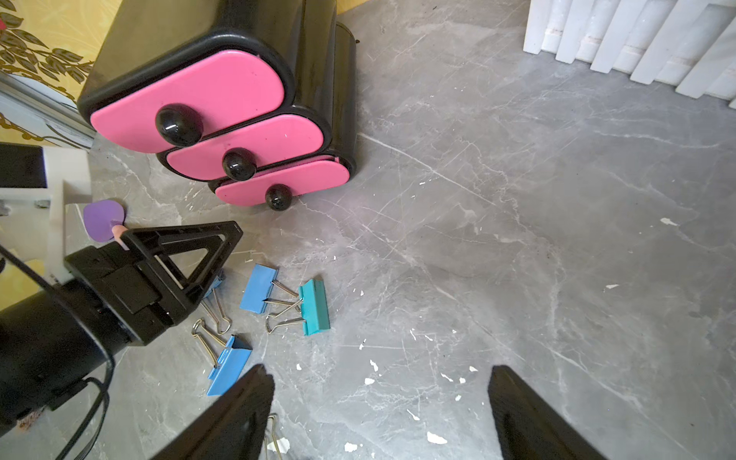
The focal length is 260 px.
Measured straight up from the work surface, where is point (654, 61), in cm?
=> 2.8
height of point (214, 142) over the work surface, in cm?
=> 11.7
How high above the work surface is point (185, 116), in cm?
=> 15.5
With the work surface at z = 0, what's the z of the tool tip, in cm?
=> 16.2
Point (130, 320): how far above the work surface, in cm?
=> 15.1
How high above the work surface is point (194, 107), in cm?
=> 15.1
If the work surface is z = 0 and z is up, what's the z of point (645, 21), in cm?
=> 5.6
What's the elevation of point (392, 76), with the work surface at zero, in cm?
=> 0.0
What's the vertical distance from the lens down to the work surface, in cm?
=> 26.4
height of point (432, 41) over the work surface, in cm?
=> 0.0
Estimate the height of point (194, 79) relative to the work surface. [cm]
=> 16.8
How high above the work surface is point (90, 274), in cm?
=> 17.2
